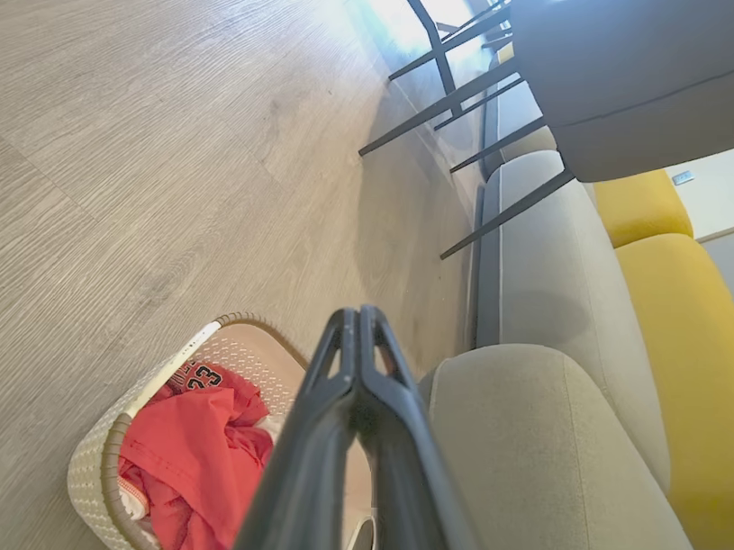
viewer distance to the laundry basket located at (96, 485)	319 mm.
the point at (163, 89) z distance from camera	665 mm.
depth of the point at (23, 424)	395 mm.
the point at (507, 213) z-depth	1211 mm.
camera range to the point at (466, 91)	1028 mm.
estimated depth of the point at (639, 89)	844 mm.
